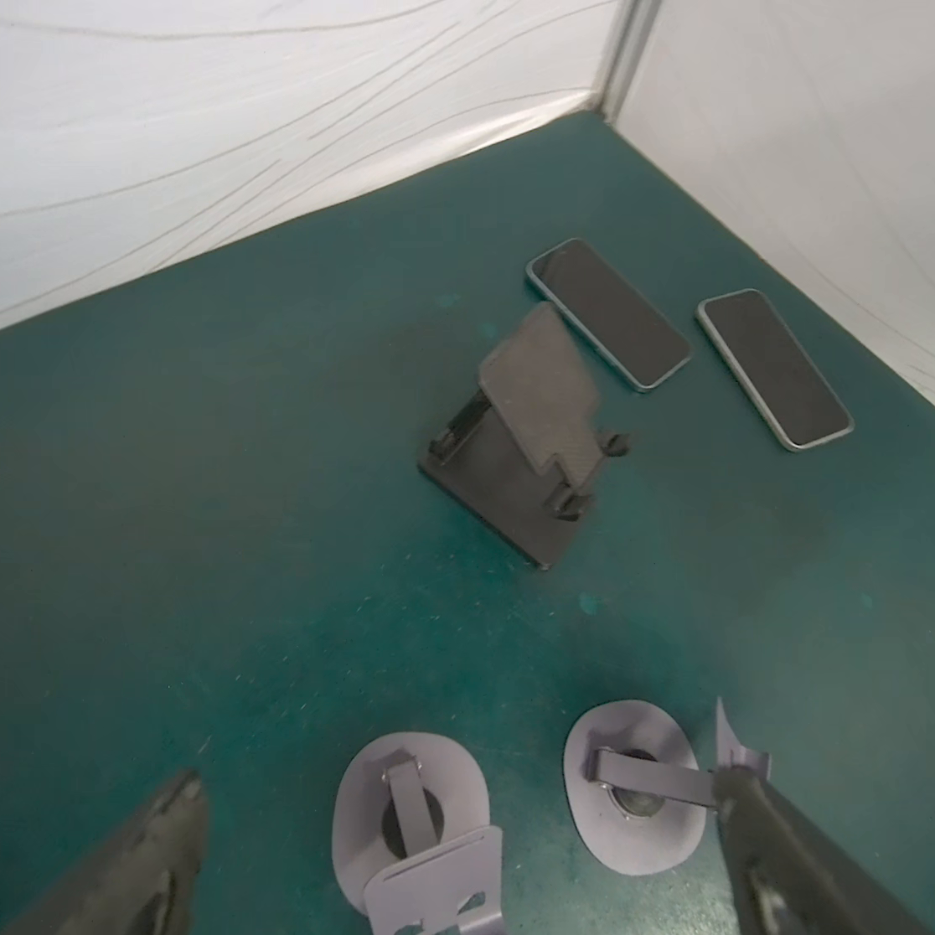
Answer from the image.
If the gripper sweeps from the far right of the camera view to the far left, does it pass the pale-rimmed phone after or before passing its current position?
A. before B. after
A.

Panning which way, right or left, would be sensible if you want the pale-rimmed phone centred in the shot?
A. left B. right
B.

